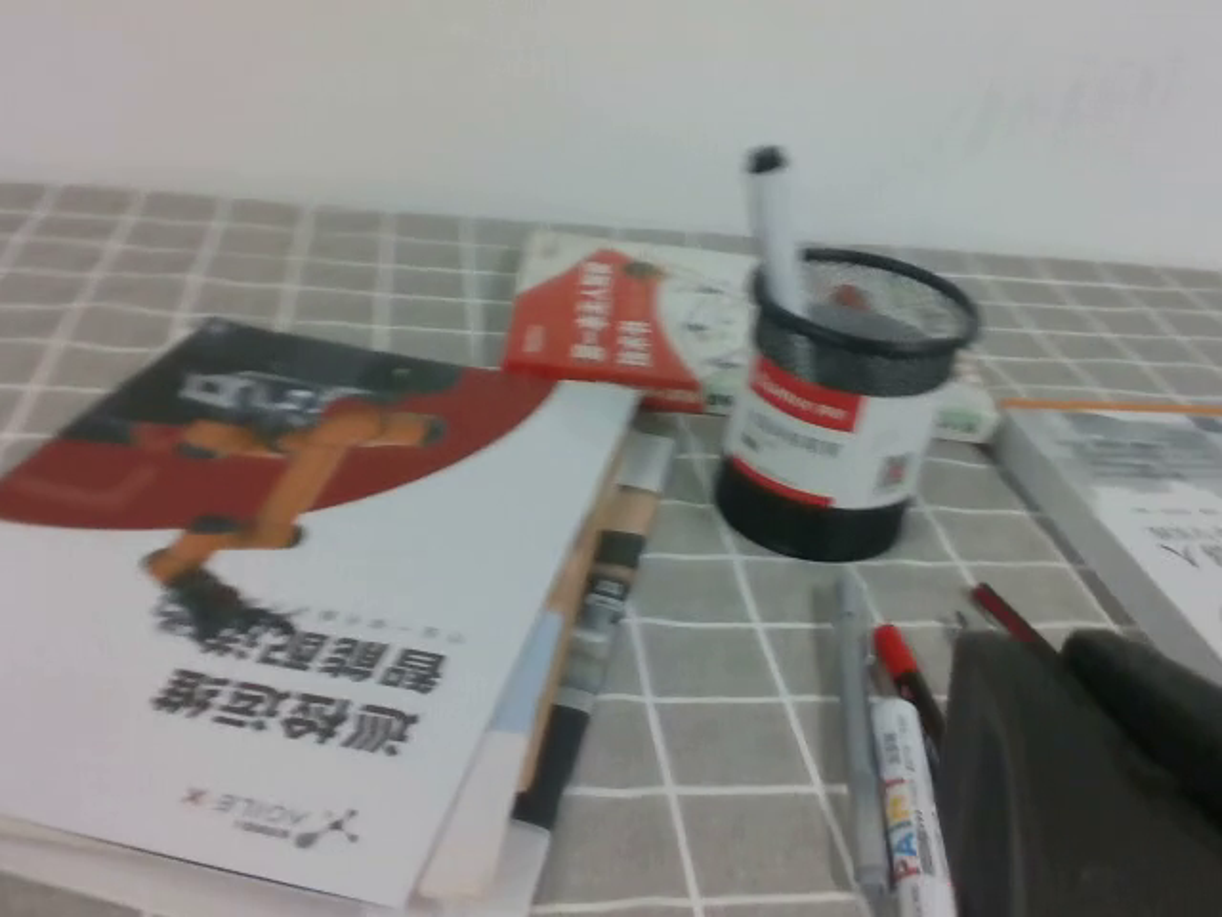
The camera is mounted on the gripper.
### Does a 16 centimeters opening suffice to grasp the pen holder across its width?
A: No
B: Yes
B

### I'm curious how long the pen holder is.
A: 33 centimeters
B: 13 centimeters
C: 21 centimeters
B

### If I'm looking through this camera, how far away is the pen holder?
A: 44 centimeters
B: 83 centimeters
A

